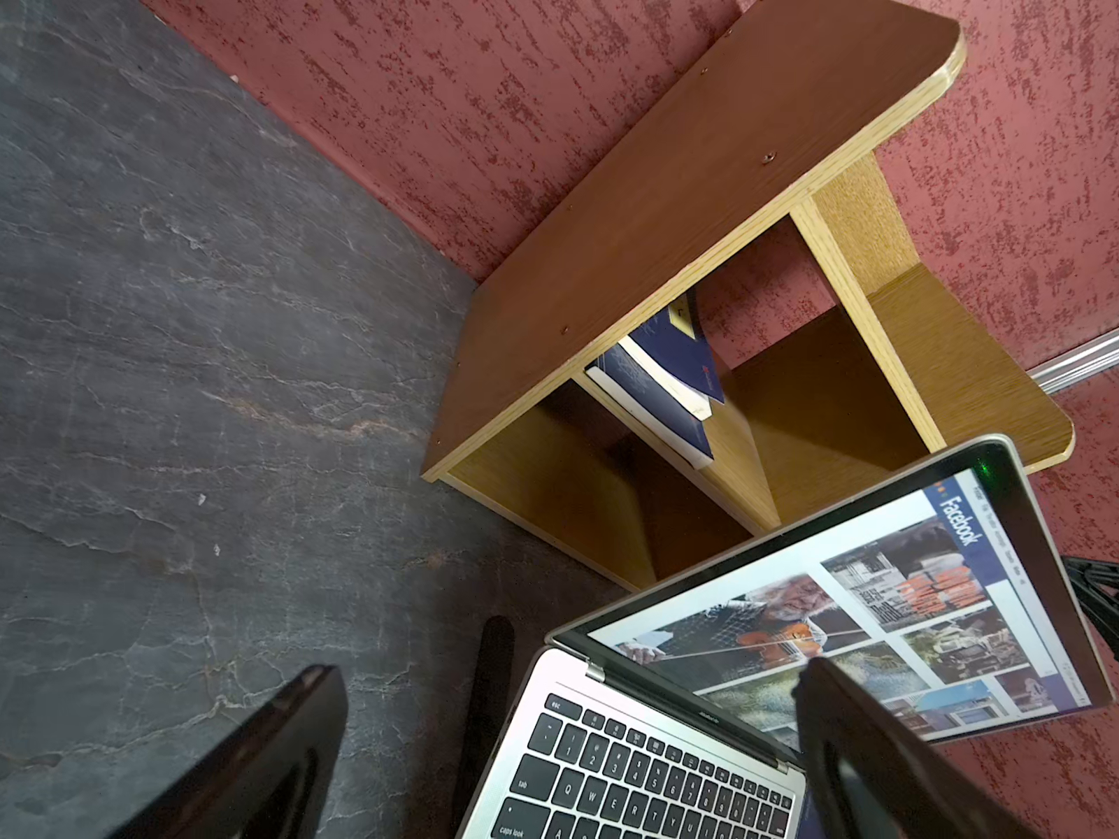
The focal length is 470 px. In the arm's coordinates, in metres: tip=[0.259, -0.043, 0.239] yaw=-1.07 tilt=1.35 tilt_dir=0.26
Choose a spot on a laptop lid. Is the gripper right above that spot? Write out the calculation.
Laptop lid: pixel (915, 584)
Spot straight below the gripper: (188, 806)
Offset right in the image ≈ 0.188 m
Offset up in the image ≈ 0.071 m
Image right, in the arm's axes = (cos(yaw), sin(yaw)) = (cos(-1.07), sin(-1.07)) = (0.480, -0.877)
Image up, in the arm's axes = (-sin(yaw), cos(yaw)) = (0.877, 0.480)
Move = offset right × image right + offset up × image up = 0.188 × (0.480, -0.877) + 0.071 × (0.877, 0.480) = (0.153, -0.131) m
New position = tip + move = (0.259, -0.043) + (0.153, -0.131) = (0.412, -0.174) m
Length of the move = √(0.153² + (-0.131)²) = 0.201 m
Lined up (within 0.02 m)? 0.201 ≥ 0.02, so no
